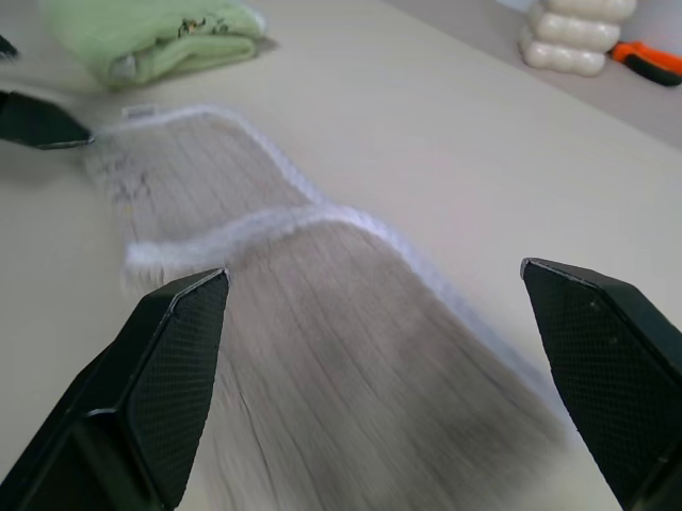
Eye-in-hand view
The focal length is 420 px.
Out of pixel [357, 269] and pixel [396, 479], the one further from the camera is pixel [357, 269].
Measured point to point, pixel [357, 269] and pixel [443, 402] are 7.7 cm apart.
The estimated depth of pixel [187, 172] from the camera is 26.2 cm.
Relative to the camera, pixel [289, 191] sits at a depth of 25.8 cm.
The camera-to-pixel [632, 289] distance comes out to 7.4 cm.
